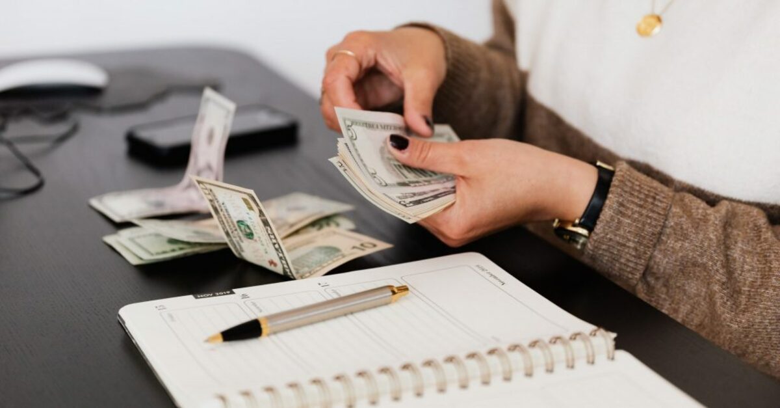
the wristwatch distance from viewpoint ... 31.7 inches.
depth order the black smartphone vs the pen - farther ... The black smartphone.
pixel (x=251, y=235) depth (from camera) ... 30.1 inches.
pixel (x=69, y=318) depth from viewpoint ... 27.8 inches.
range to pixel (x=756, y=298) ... 30.3 inches.
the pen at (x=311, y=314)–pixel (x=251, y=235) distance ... 4.0 inches.
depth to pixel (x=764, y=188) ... 32.7 inches.
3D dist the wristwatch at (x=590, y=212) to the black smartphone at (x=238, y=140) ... 13.0 inches.
